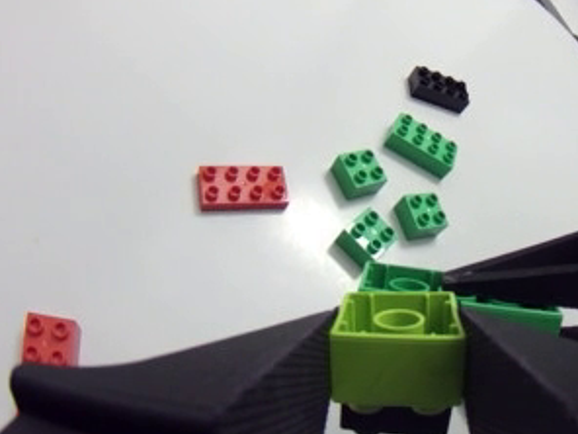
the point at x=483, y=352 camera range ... 8 centimeters.
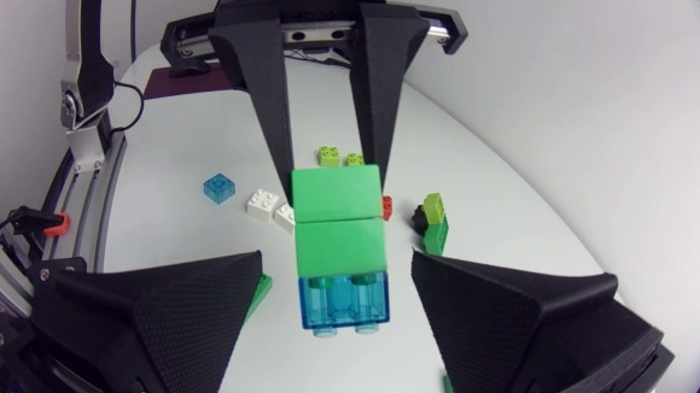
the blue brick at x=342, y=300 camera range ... 9 centimeters.
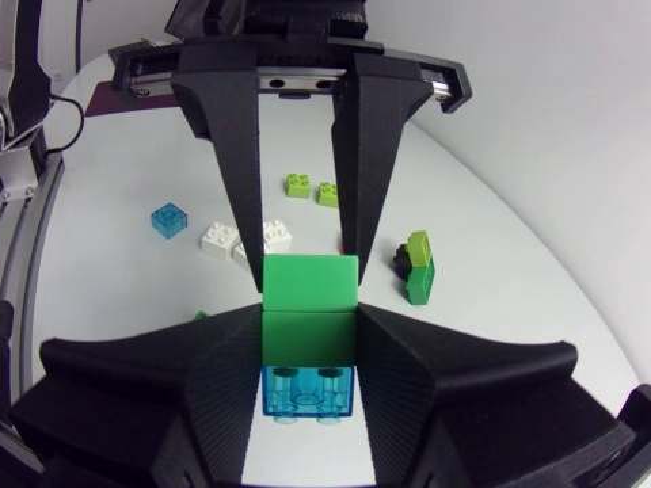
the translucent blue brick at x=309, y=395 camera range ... 9 centimeters.
